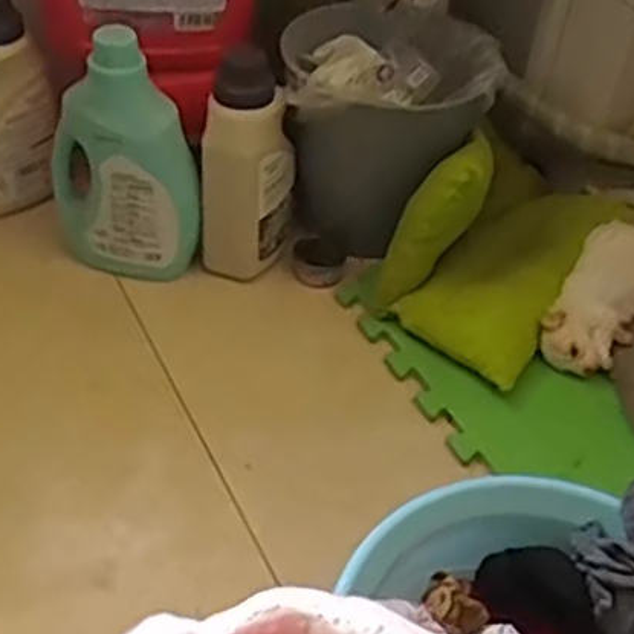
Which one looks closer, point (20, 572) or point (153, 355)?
point (20, 572)

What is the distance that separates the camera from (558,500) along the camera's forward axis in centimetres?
77.3

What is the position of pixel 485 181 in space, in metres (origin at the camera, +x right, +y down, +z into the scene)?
(0.191, -0.154, 1.020)

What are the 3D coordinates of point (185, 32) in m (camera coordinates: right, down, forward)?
(-0.155, -0.335, 1.062)

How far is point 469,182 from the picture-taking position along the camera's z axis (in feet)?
3.24

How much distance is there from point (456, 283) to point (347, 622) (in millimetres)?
813

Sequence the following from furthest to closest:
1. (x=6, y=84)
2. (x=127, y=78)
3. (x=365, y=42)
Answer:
(x=365, y=42) → (x=6, y=84) → (x=127, y=78)

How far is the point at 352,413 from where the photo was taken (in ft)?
3.21

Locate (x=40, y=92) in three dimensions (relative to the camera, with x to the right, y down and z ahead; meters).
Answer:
(-0.339, -0.275, 1.109)

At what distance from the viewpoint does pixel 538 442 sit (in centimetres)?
96.4

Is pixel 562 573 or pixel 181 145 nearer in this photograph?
pixel 562 573

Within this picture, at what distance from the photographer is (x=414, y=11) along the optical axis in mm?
1151

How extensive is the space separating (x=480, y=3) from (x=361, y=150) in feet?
1.45

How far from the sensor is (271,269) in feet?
3.73

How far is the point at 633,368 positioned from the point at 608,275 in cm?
11.7

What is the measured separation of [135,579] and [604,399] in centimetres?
55.6

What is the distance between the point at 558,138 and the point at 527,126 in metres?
0.04

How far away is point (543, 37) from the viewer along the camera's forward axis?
1.27 metres

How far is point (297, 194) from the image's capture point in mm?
1148

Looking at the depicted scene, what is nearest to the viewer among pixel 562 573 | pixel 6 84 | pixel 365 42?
pixel 562 573

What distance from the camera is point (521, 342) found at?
1013 millimetres

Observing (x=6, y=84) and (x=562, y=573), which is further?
(x=6, y=84)

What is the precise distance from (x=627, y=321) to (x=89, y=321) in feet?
2.07
